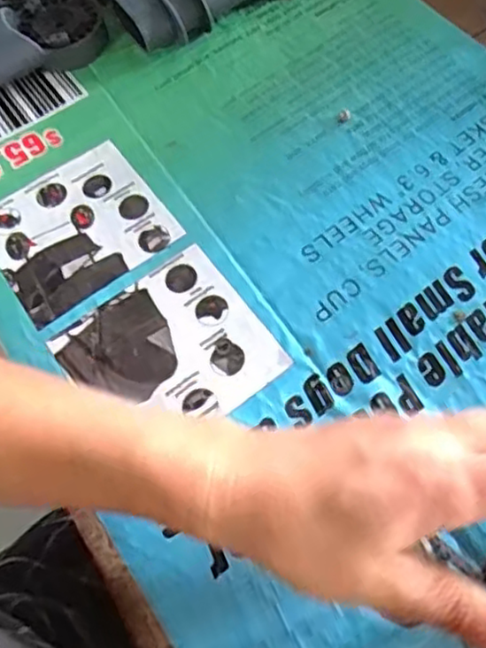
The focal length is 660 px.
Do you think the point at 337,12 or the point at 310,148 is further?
the point at 337,12

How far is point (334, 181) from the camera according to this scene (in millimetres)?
418

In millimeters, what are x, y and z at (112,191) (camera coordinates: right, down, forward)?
(-86, -89, 437)

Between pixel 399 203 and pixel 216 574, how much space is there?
0.760 ft

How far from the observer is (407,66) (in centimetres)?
45.1

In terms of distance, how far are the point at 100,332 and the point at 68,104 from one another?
0.184 m

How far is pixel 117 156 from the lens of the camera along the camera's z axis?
17.49 inches

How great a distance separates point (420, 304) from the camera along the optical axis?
1.258ft

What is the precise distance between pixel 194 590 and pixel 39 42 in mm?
372

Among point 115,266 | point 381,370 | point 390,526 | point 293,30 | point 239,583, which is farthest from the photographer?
point 293,30

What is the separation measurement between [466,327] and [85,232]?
0.241 m

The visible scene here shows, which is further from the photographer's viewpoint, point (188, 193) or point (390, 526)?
point (188, 193)

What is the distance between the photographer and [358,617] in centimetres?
33.5

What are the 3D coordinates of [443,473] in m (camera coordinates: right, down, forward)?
(0.072, 0.052, 0.248)

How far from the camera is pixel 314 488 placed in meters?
0.249

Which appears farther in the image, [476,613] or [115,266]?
[115,266]

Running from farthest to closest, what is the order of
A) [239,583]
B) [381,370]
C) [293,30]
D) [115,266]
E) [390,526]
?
[293,30], [115,266], [381,370], [239,583], [390,526]

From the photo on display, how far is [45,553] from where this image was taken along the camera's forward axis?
506 millimetres

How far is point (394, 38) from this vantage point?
18.26 inches

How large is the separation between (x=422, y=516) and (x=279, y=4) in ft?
1.317

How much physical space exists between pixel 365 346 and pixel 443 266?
0.229ft

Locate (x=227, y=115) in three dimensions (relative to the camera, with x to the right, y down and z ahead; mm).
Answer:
(-11, -147, 449)

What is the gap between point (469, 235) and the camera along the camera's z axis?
396mm
